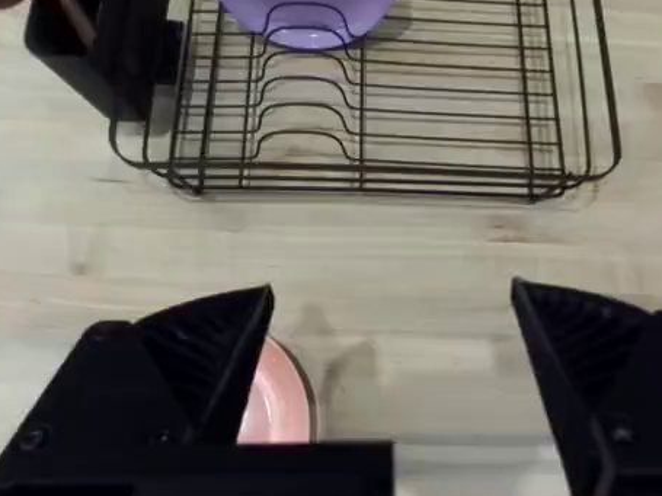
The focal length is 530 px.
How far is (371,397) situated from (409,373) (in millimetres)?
38

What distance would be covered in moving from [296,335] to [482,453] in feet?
0.61

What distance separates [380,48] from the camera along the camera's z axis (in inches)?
21.40

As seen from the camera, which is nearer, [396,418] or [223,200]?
[396,418]

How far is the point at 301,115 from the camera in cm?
52.4

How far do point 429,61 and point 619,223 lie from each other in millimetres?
247

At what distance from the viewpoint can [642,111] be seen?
51.3cm

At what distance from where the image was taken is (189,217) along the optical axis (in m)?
0.50

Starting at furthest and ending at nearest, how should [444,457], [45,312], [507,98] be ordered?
[507,98] → [45,312] → [444,457]

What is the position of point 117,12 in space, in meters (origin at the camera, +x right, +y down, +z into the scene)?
(-0.165, -0.184, 0.432)

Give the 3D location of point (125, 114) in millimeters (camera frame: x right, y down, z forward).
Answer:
(-175, -115, 477)

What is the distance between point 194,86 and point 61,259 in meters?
0.20

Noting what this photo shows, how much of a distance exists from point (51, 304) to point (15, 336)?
0.123ft

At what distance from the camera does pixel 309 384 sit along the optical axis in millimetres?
453

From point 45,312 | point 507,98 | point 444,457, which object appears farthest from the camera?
point 507,98

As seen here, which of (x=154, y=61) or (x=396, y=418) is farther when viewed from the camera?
(x=154, y=61)

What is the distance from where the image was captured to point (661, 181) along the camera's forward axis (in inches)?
19.30

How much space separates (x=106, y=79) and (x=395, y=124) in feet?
0.82

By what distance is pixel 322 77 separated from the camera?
0.53 metres

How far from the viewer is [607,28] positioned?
54.2cm

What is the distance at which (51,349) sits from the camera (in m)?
0.47

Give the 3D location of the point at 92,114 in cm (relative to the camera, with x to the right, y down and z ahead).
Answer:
(-22.7, -12.9, 53.5)

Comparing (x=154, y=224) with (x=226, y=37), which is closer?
(x=154, y=224)
